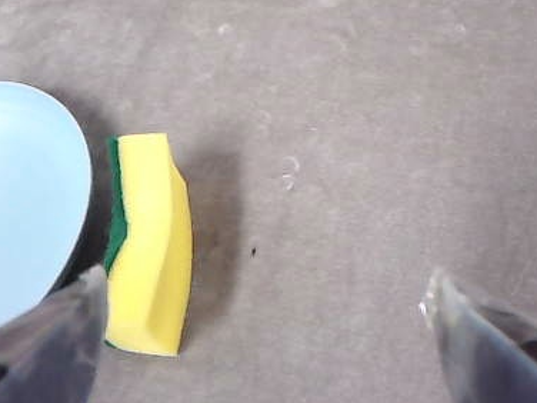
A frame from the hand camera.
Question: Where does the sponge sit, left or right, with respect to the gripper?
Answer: left

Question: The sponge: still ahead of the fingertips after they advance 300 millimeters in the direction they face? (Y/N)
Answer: N

